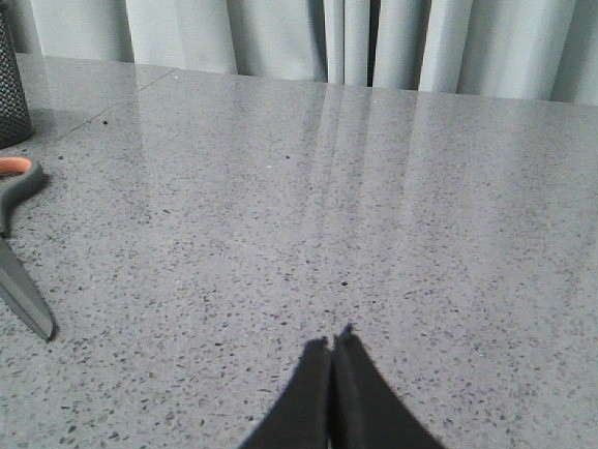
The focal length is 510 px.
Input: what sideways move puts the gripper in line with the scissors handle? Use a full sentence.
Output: Laterally, the scissors handle lies away from the gripper tips by 7.4 inches to the left.
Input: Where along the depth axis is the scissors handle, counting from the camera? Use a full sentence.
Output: The distance from the camera to the scissors handle comes out to 12.3 inches.
